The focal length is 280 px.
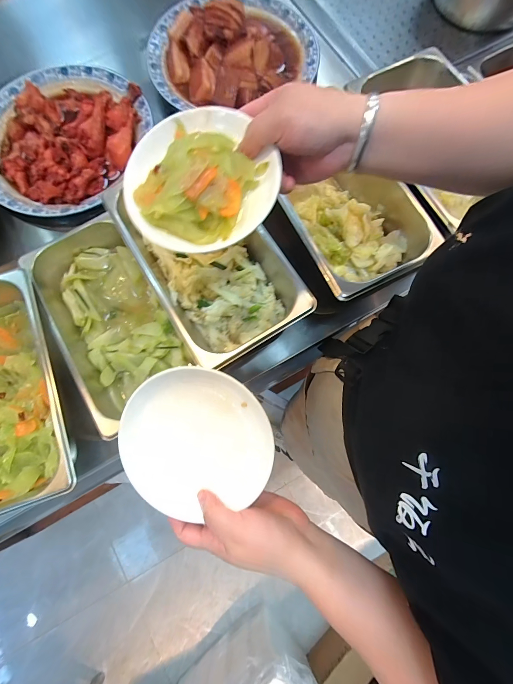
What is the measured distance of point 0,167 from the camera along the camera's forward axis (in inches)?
21.34

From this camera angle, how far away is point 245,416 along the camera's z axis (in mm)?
254

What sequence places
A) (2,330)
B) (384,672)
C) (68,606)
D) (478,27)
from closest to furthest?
(384,672), (2,330), (478,27), (68,606)

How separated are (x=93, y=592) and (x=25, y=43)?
7.041 feet

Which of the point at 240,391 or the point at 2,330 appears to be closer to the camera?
the point at 240,391

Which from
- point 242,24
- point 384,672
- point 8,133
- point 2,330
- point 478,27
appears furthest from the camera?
point 478,27

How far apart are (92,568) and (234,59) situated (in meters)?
1.720

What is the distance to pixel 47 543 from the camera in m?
1.069

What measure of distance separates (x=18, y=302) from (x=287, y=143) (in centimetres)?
45.5

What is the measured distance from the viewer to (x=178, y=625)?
3.323 ft

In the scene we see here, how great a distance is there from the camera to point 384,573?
24.6 cm

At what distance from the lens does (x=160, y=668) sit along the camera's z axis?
0.980m

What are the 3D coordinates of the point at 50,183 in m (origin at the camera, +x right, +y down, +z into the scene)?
(-0.365, -0.276, 0.518)

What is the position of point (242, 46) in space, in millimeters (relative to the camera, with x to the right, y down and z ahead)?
(-31, -594, 635)

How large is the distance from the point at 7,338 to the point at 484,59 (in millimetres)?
1117

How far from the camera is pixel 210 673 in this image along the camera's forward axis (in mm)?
836

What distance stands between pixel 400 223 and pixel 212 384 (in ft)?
1.364

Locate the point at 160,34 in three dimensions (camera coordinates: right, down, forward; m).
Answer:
(-0.204, -0.635, 0.650)

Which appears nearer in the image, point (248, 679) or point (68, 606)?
point (248, 679)

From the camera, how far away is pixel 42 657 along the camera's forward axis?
0.992m

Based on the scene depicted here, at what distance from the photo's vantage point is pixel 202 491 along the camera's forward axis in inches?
10.21

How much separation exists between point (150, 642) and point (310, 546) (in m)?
1.341
